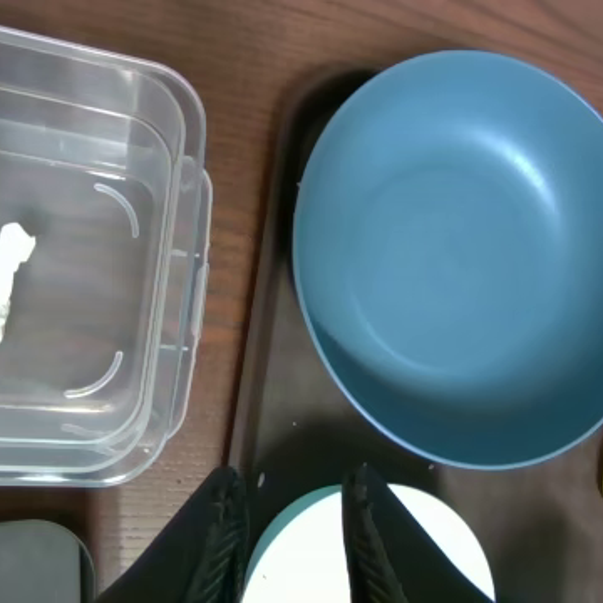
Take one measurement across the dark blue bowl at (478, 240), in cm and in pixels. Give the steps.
Real size ~ 20.3 cm
Opposite edges: (476, 52), (476, 466)
Apparent size = 466 - 52 = 414 px
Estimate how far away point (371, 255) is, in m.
0.30
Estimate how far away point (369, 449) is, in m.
0.29
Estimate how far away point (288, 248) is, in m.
0.29
